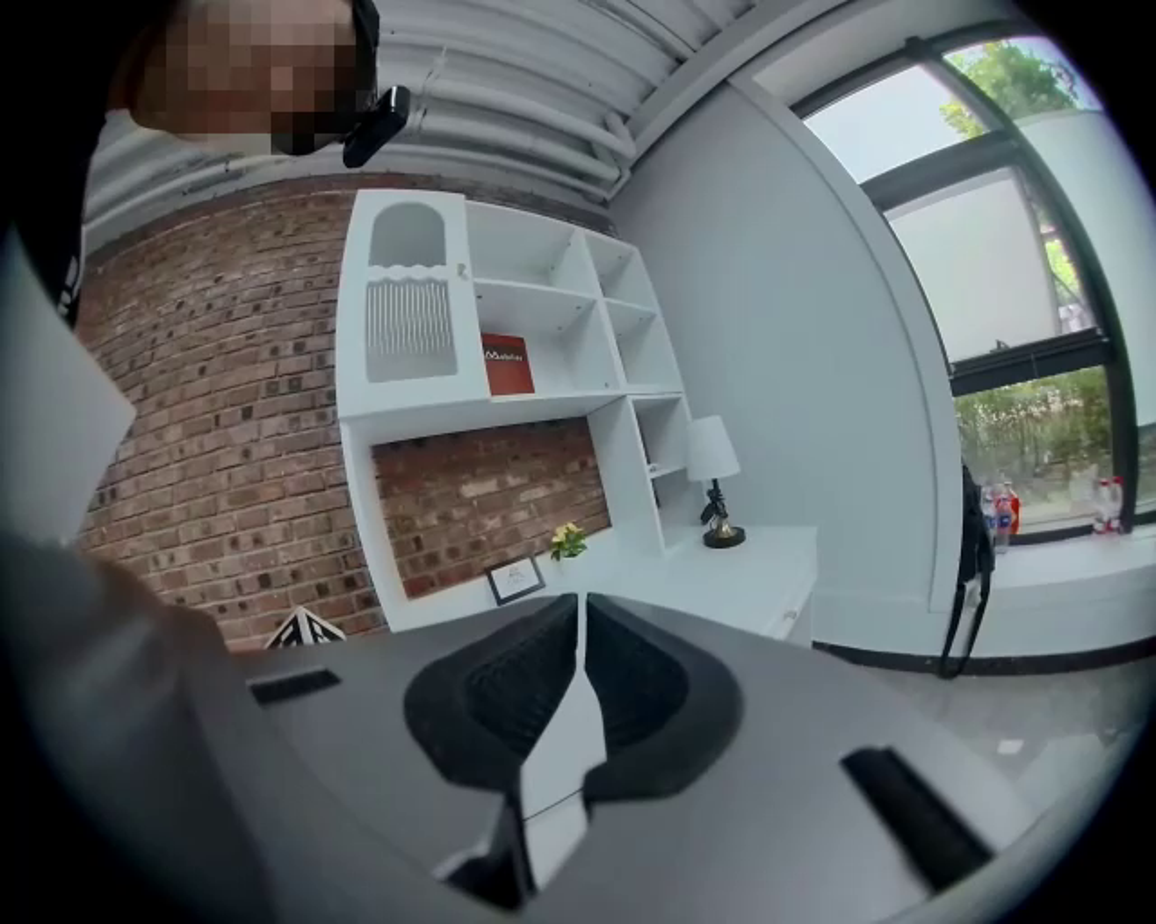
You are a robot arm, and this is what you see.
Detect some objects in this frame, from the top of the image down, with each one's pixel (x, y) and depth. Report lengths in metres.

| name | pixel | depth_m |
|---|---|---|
| white cabinet | [425, 275] | 0.510 |
| red book | [508, 367] | 0.793 |
| white table lamp | [712, 457] | 0.745 |
| picture frame | [517, 578] | 0.760 |

